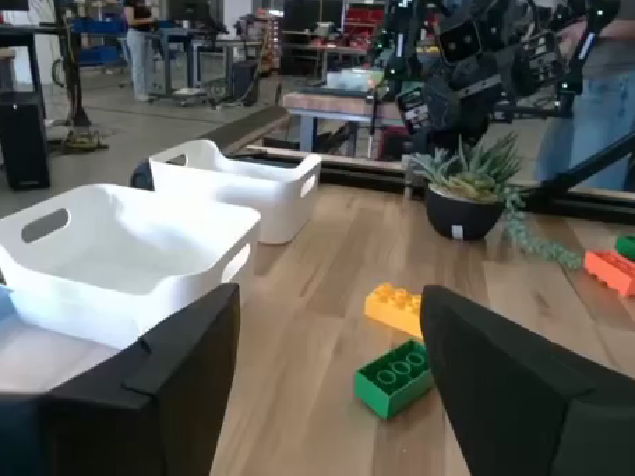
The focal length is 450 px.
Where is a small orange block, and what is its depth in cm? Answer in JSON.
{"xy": [618, 272], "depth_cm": 47.3}
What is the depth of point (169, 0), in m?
4.755
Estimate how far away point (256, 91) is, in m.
5.275
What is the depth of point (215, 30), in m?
4.976
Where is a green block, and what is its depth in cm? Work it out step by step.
Location: (392, 383)
Endpoints: (381, 357), (409, 402)
Size in the image = √((409 - 381)² + (402 - 357)²) = 53 px
Physical size ≈ 3.5 cm
Depth = focal length · physical size / size in the image = 450 · 3.5 / 53 = 29.7 cm
